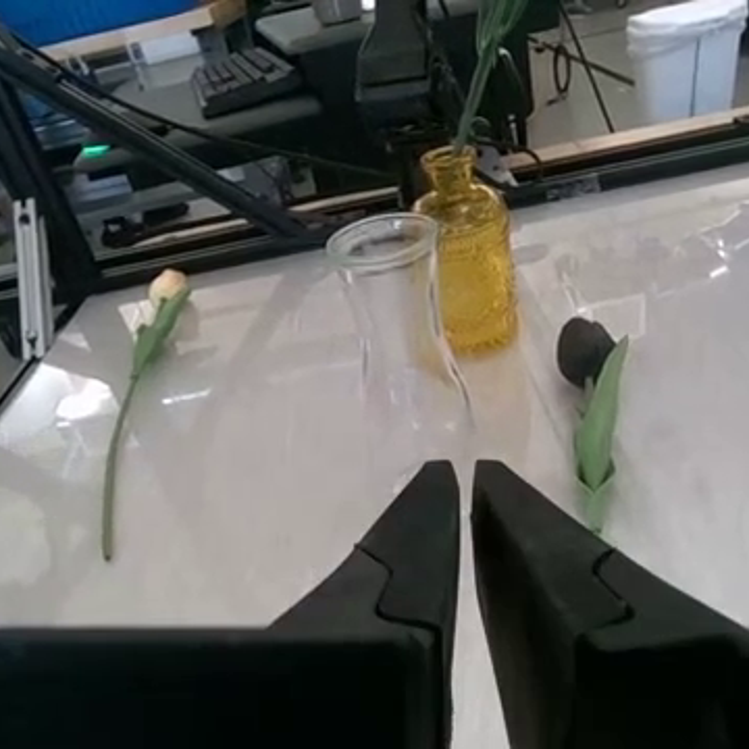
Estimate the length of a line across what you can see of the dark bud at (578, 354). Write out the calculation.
Actual span ~ 3.6 cm
Edges: (565, 378), (597, 324)
Span in the image = sqrt((597 - 565)**2 + (378 - 324)**2) = 63 px
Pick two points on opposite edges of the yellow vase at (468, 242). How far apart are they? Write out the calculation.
Actual span ~ 13.4 cm
Edges: (445, 149), (495, 349)
Span in the image = sqrt((495 - 445)**2 + (349 - 149)**2) = 206 px
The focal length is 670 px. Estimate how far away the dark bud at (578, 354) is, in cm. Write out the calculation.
Depth = focal length * actual span / span in the image = 670 * 3.6 / 63 = 38.3 cm
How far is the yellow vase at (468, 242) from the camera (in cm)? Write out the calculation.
Depth = focal length * actual span / span in the image = 670 * 13.4 / 206 = 43.6 cm
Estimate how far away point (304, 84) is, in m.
0.959
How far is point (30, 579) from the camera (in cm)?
35.5
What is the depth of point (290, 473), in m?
0.391
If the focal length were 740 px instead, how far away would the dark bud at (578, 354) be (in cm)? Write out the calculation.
Depth = focal length * actual span / span in the image = 740 * 3.6 / 63 = 42.3 cm
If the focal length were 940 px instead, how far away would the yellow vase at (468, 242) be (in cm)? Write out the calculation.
Depth = focal length * actual span / span in the image = 940 * 13.4 / 206 = 61.1 cm
